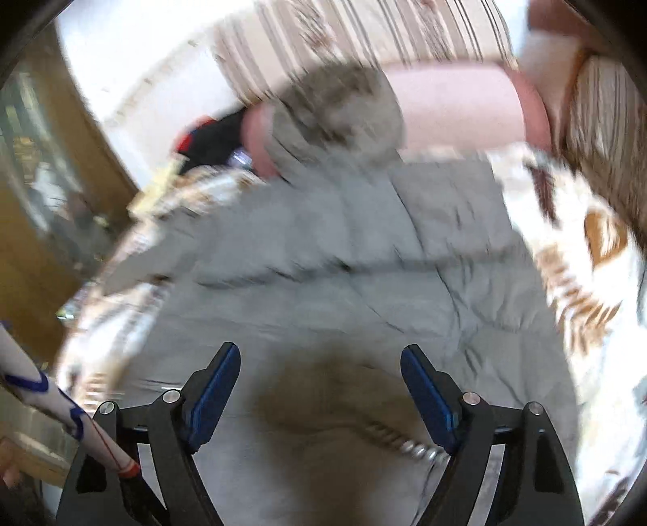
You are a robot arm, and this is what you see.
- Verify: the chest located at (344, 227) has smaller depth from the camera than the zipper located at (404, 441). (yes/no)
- no
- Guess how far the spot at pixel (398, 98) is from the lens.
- 412 mm
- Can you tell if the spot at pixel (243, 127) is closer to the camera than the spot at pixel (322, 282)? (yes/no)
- no
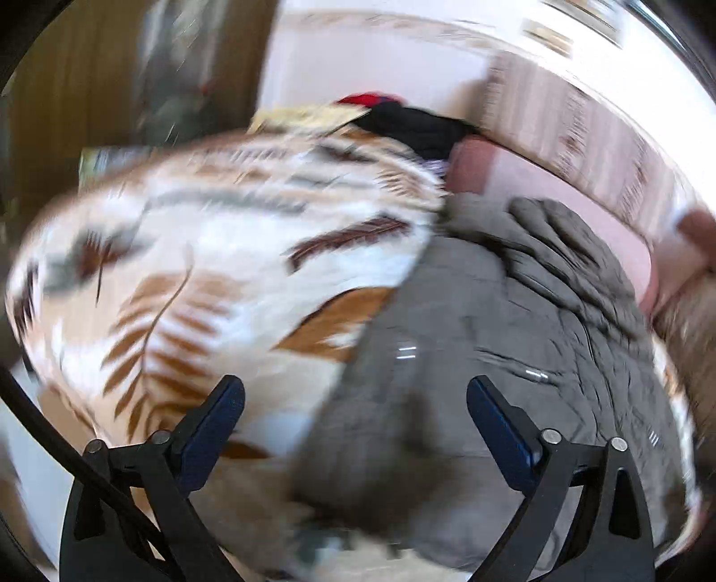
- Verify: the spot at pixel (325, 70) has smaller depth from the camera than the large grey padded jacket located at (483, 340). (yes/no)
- no
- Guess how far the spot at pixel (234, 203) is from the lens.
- 331 mm
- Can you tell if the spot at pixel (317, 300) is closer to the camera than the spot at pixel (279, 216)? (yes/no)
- yes
